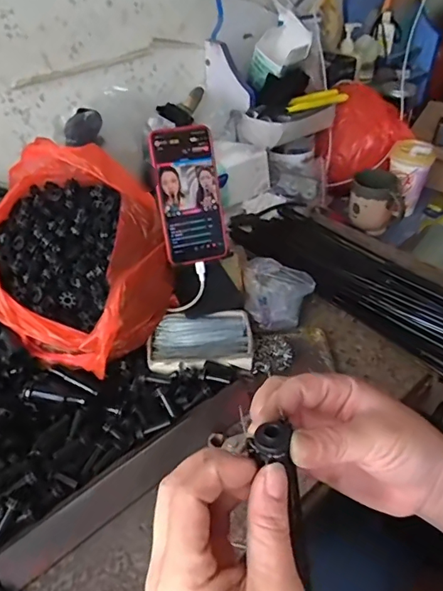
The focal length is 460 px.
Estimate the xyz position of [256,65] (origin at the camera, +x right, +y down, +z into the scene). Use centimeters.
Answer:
(7.4, -48.5, 96.6)

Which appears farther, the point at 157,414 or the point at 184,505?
the point at 157,414

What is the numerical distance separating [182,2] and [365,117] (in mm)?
421

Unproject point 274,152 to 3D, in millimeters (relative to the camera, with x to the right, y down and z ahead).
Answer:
(104, -280, 902)

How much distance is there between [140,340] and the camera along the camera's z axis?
1.825 feet

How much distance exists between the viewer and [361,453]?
0.246 m

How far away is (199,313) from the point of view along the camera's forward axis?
598 mm

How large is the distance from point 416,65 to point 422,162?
0.600 metres

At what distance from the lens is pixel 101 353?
1.667ft

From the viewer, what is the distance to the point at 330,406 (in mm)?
277

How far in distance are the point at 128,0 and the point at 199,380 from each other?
0.655 m

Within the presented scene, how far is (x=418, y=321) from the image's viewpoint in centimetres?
60.6

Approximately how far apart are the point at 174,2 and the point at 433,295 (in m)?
0.693

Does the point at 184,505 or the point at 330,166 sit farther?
the point at 330,166

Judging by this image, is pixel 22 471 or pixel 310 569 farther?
pixel 310 569

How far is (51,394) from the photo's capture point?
0.505m

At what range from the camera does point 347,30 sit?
1.101 meters

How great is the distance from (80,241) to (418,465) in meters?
0.464

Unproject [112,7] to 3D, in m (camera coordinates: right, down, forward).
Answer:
(-0.182, -0.481, 0.763)

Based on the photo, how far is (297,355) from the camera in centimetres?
60.2

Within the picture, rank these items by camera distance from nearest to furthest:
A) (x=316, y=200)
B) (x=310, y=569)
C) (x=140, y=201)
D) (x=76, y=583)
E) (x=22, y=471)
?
(x=76, y=583) < (x=22, y=471) < (x=310, y=569) < (x=140, y=201) < (x=316, y=200)

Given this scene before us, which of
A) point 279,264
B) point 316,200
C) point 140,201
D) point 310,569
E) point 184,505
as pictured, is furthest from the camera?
point 316,200

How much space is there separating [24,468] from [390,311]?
0.479 metres
